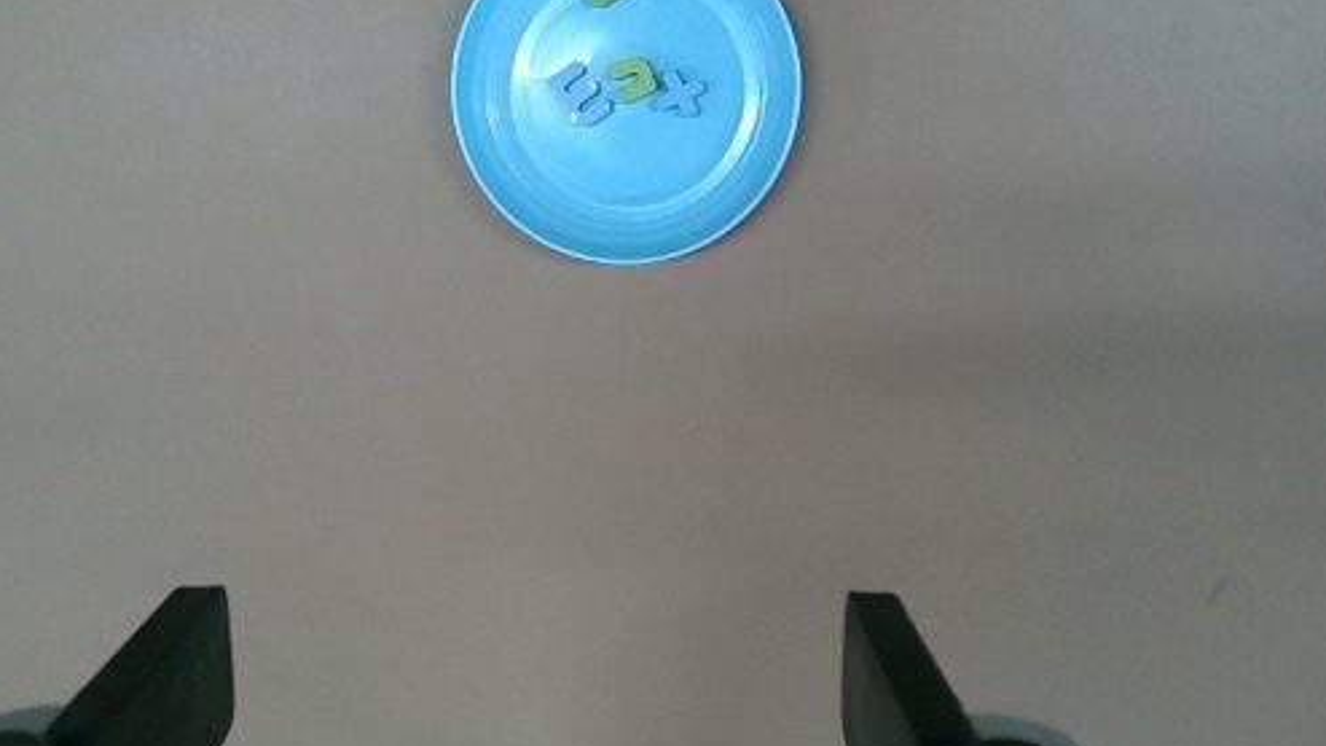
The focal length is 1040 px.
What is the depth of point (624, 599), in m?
0.662
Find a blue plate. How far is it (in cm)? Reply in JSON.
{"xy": [543, 167], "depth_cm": 61.8}
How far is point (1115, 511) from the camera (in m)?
0.631
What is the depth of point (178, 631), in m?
0.134
